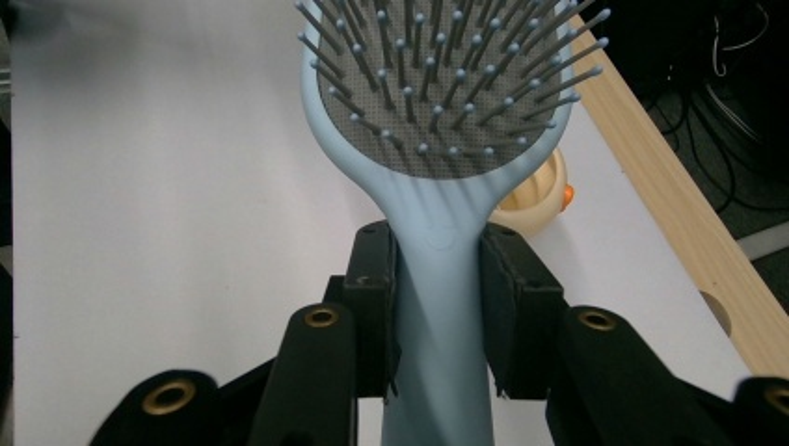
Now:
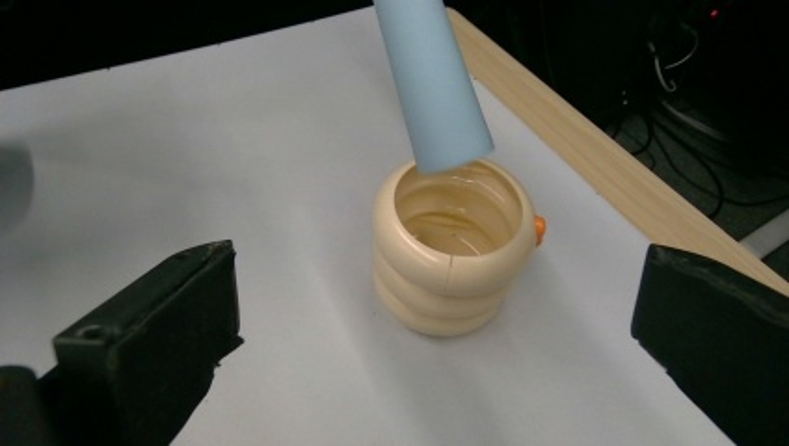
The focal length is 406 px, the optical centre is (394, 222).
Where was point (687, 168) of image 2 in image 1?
[708, 159]
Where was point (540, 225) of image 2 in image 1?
[568, 194]
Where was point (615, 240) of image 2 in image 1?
[626, 219]
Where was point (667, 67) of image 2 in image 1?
[724, 49]
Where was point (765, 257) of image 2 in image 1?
[752, 261]
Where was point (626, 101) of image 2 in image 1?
[670, 77]
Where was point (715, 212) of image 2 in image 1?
[721, 209]
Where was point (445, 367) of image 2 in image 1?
hidden
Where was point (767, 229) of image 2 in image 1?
[764, 235]
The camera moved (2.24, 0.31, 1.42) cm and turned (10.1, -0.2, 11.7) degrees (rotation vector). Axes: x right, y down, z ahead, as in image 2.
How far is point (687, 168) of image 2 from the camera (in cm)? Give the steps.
Same point in image 1: (708, 159)
Lens distortion: small
Corrected for the turn = (708, 159) rotated by (-10.1, 0.2, -11.7) degrees = (691, 170)
Parallax in x = 691 - 687 = 4 px, too small to triangulate
Depth by eye ≈ 139.2 cm
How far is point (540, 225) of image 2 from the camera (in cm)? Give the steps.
Same point in image 1: (568, 194)
Lens distortion: small
Corrected for the turn = (568, 194) rotated by (-10.1, 0.2, -11.7) degrees = (567, 230)
Parallax in x = 567 - 540 = 27 px
Pixels from centre = 567 - 394 = 173 px
Depth = (focal length * move right - pixels from centre * move ahead) / parallax = (406 * 2.24 - 173 * 1.42) / 27 = (909.44 - 245.66) / 27 = 663.78 / 27 = 24.6 cm
